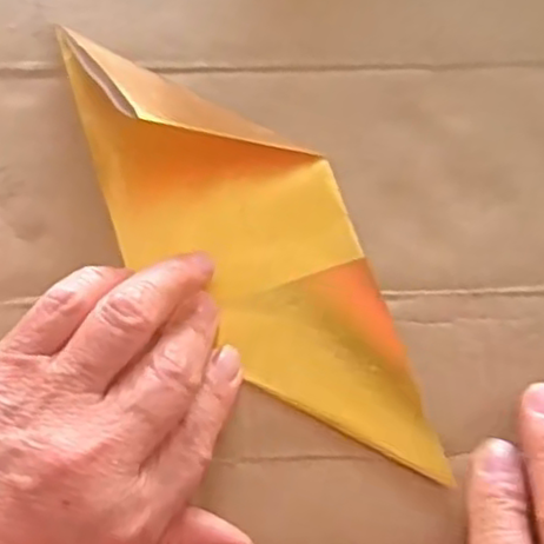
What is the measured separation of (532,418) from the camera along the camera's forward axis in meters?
0.299

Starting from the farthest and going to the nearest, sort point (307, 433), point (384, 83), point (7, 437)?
point (384, 83)
point (307, 433)
point (7, 437)

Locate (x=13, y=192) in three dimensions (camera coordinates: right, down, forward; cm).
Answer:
(-9.9, -3.0, 30.3)

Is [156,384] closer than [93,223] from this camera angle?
Yes

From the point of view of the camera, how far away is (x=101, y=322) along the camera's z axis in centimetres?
24.9

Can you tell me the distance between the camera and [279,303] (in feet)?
1.019

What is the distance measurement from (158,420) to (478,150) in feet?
0.555

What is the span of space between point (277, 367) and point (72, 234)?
92 millimetres

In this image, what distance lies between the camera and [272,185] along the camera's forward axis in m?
0.323

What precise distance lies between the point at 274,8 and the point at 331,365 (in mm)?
149

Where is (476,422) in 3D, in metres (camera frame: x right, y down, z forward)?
(0.071, 0.053, 0.308)

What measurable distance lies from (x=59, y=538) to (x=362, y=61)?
0.218 m

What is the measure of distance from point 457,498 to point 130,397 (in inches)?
4.91

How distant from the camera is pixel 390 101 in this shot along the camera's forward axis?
334 mm

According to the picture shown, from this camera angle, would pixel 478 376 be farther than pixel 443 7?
No

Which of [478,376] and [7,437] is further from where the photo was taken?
[478,376]

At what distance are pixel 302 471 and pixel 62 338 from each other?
0.327 ft

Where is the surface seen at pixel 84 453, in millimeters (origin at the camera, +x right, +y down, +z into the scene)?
(-53, 51, 231)

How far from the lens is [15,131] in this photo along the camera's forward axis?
310 millimetres

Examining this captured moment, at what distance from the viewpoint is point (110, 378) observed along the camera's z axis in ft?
0.820

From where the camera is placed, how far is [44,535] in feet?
0.738

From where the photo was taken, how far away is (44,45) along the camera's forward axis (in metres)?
0.320

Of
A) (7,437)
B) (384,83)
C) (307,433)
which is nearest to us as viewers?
(7,437)
